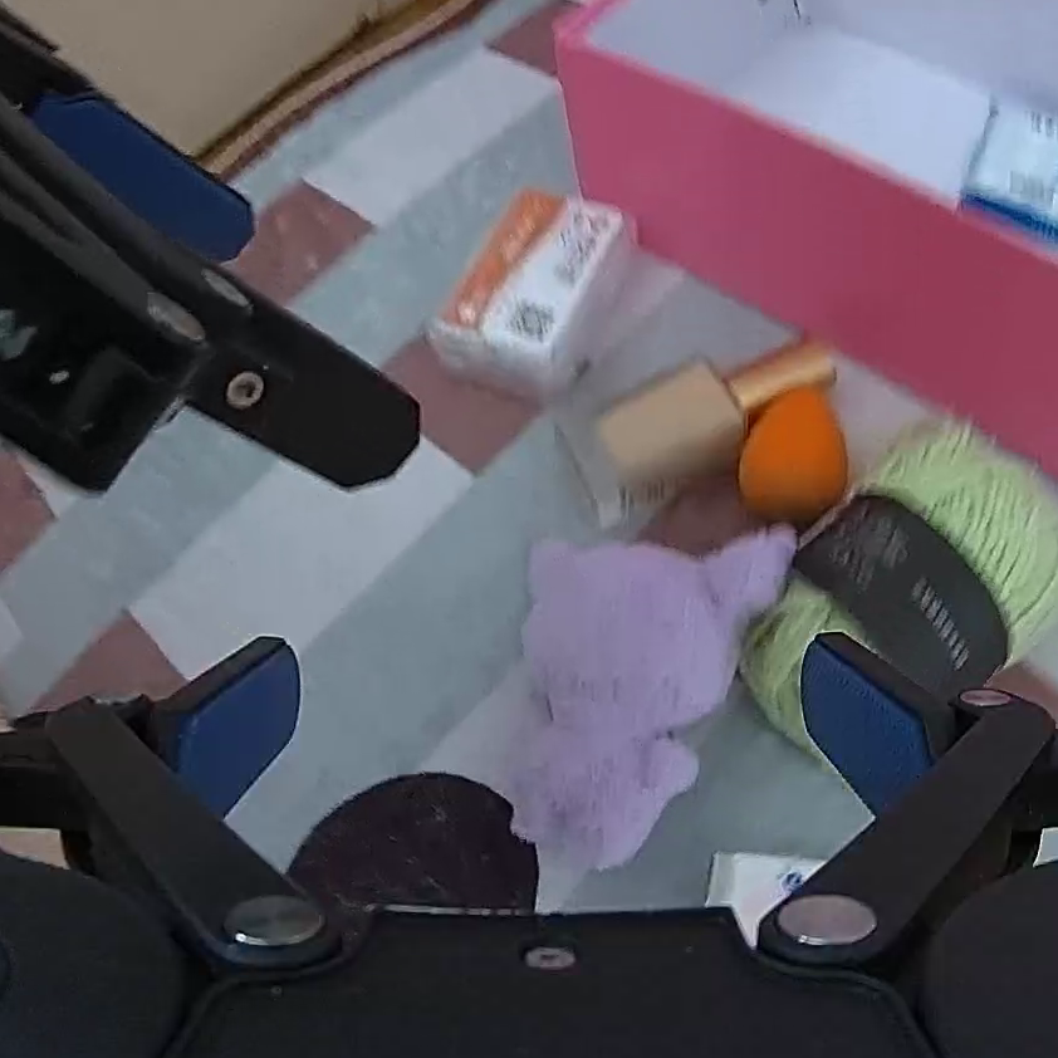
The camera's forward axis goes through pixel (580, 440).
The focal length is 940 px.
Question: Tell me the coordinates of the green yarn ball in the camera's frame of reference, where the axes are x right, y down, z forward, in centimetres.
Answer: (10.9, 3.9, 24.9)

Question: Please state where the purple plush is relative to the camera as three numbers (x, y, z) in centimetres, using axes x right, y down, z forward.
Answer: (2.4, 7.0, 26.9)

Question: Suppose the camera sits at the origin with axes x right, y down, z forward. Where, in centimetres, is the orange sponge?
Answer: (8.4, 0.6, 31.8)

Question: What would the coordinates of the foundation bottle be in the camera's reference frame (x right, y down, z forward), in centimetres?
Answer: (5.5, -1.2, 33.2)

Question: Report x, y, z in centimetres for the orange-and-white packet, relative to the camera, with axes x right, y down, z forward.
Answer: (-0.4, -5.5, 36.3)

